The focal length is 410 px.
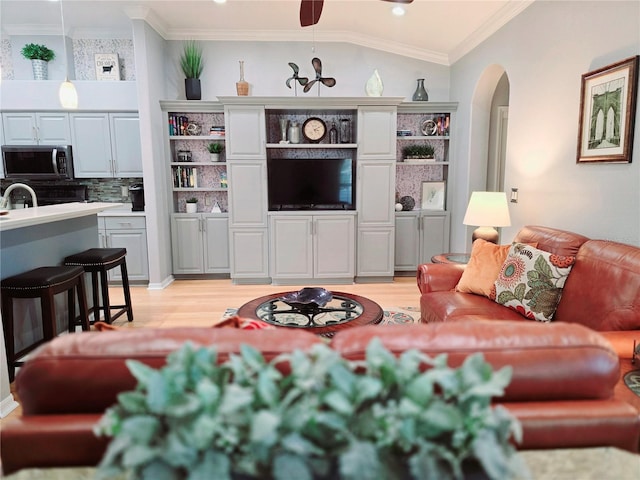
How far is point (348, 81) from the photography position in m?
5.38

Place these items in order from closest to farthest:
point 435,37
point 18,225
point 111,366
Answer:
point 111,366
point 18,225
point 435,37

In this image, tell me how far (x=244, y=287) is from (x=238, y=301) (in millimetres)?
574

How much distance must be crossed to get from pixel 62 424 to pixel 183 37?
5.29m

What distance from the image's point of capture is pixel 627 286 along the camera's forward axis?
200 cm

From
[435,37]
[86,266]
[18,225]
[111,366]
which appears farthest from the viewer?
[435,37]

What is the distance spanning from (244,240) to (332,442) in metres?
4.43

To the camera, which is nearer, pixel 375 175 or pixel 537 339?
pixel 537 339

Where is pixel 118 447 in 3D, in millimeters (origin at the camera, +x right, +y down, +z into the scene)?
(-354, 365, 724)

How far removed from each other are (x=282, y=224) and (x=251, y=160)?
2.80ft

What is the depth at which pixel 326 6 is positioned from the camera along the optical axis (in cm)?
435

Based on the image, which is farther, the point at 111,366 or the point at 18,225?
the point at 18,225

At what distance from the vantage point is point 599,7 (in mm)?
2580

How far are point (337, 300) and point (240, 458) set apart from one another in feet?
7.44

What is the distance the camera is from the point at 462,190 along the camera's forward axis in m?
4.98

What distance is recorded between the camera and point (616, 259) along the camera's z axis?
2137mm

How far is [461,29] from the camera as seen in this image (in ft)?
14.5

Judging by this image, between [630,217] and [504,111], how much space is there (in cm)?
306

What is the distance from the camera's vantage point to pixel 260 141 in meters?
4.92

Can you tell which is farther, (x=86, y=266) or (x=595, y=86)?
(x=86, y=266)

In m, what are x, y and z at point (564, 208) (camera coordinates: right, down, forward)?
(1.77, -0.23, 2.99)

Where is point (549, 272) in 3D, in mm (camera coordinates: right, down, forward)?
(1353, 192, 2426)

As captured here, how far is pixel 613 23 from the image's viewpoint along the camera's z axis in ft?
8.11
